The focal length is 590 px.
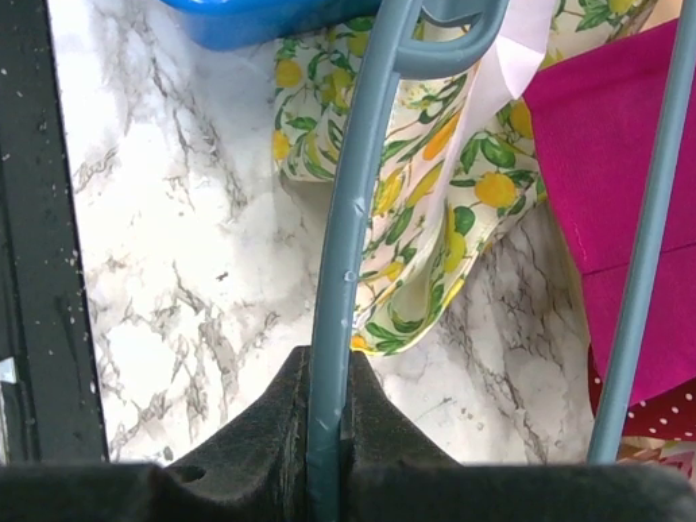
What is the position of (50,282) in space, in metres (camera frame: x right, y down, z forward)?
(-0.202, 0.015, 0.399)

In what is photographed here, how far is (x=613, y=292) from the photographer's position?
0.799 feet

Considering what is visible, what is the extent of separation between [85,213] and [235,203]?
10.3cm

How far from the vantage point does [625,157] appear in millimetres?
240

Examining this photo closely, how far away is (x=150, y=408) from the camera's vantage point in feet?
1.324

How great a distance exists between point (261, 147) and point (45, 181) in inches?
5.96

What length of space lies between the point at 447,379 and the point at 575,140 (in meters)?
0.252

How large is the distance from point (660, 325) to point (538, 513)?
0.733 ft

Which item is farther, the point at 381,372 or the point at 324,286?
the point at 381,372

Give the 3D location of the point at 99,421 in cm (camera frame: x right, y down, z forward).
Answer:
(-17.0, 11.0, 39.5)

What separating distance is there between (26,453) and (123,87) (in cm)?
26.1

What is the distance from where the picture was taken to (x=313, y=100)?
44.4 centimetres

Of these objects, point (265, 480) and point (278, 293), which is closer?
point (265, 480)

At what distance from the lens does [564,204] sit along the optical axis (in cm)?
25.2

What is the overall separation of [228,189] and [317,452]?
365 millimetres

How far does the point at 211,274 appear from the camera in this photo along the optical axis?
42.4cm

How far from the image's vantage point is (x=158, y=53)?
435 mm

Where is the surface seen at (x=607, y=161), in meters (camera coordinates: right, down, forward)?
(0.108, -0.042, 0.244)

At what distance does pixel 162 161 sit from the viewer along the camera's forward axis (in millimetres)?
426

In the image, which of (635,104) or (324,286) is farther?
(635,104)

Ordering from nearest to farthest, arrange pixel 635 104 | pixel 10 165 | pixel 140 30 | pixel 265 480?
1. pixel 265 480
2. pixel 635 104
3. pixel 10 165
4. pixel 140 30

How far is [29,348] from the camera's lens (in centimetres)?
39.0

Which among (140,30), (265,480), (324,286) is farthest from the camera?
(140,30)
